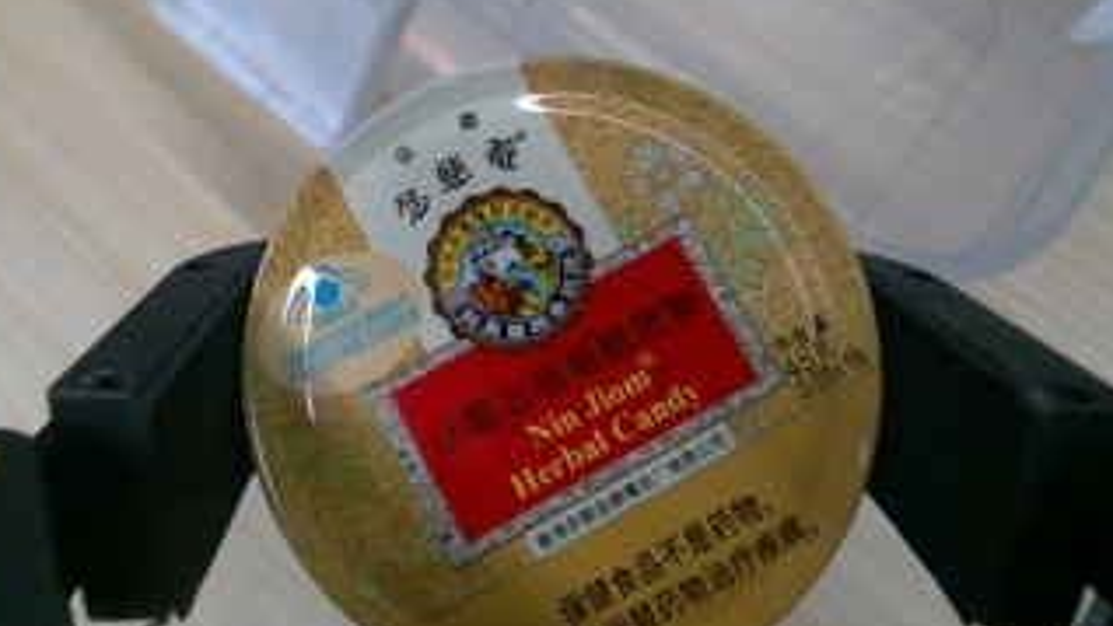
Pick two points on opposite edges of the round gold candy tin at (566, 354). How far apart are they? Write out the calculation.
Actual size: about 5.9 cm
Edges: (246, 354), (876, 354)
Apparent size = 876 - 246 = 630 px
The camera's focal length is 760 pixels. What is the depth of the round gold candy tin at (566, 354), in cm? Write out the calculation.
Distance = focal length * actual size / apparent size = 760 * 5.9 / 630 = 7.1 cm
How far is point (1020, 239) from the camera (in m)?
0.240
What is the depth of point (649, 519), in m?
0.069
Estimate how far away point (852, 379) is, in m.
0.071
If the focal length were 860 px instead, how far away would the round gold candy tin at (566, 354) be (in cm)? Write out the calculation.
Distance = focal length * actual size / apparent size = 860 * 5.9 / 630 = 8.1 cm
